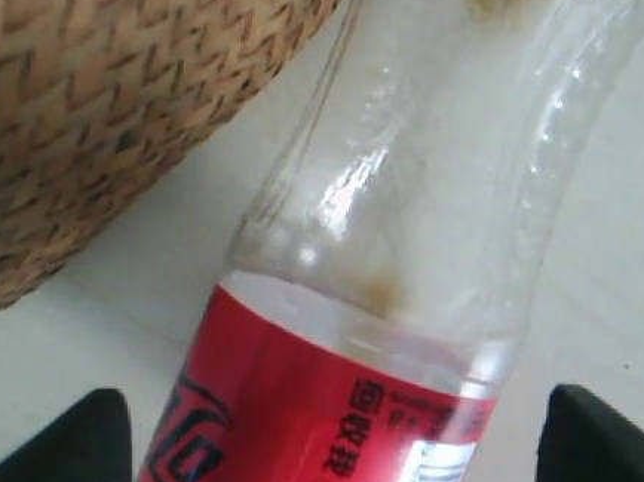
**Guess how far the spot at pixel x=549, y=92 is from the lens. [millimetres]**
178 millimetres.

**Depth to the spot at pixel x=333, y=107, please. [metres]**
0.189 metres.

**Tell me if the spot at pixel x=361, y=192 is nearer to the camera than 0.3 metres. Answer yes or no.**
Yes.

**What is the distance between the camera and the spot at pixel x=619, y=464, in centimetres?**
9.1 centimetres.

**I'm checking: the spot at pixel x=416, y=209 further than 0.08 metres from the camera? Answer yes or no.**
Yes.

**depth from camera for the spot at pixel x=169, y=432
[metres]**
0.136 metres.

